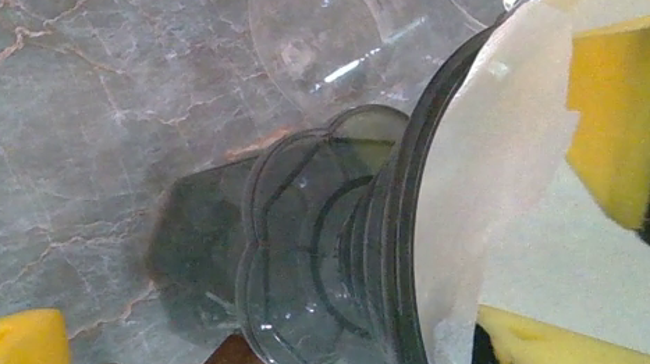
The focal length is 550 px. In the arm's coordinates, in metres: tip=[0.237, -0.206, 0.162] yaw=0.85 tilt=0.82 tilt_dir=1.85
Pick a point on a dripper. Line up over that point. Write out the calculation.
Dripper: pixel (331, 271)
Where the gripper would land: (76, 287)
Gap right in the picture ≈ 0.052 m
Gap up in the picture ≈ 0.007 m
Picture right, in the arm's axes = (cos(yaw), sin(yaw)) = (cos(0.85), sin(0.85)) = (0.660, 0.751)
Picture up, in the arm's axes = (-sin(yaw), cos(yaw)) = (-0.751, 0.660)
Move = gap right * picture right + gap up * picture up = 0.052 * (0.660, 0.751) + 0.007 * (-0.751, 0.660) = (0.029, 0.044) m
Goal = tip + move = (0.237, -0.206) + (0.029, 0.044) = (0.266, -0.162) m
Length of the move = sqrt(0.029^2 + 0.044^2) = 0.053 m
Already lined up (within 0.02 m)? 0.053 >= 0.02, so no
